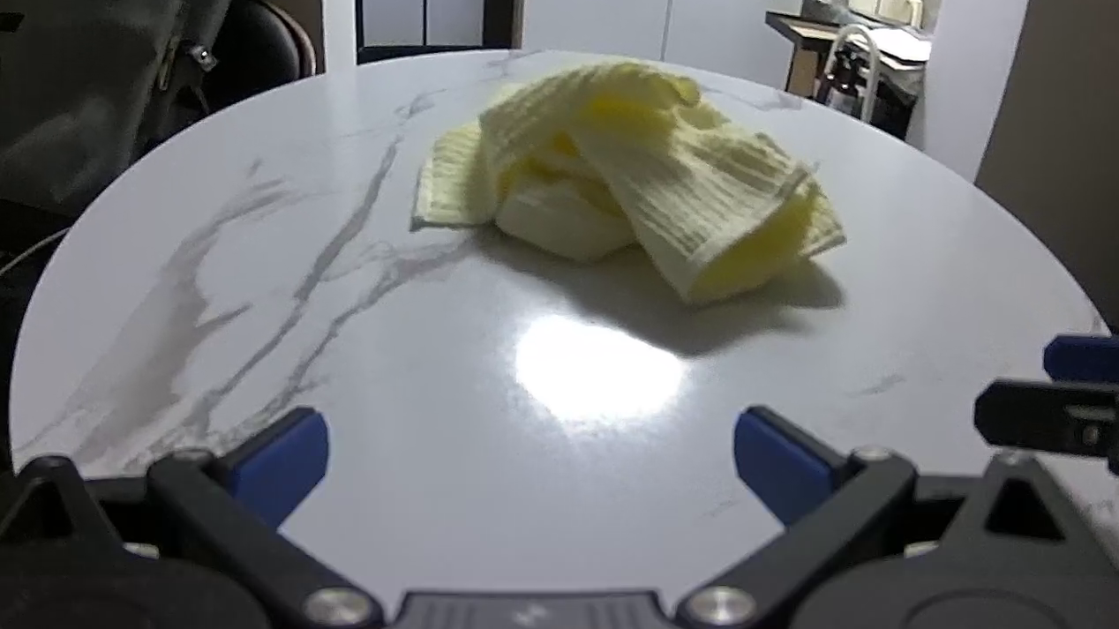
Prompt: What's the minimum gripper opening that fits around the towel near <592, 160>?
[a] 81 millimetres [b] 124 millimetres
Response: a

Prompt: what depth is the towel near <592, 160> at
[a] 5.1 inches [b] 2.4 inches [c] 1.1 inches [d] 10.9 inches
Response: d

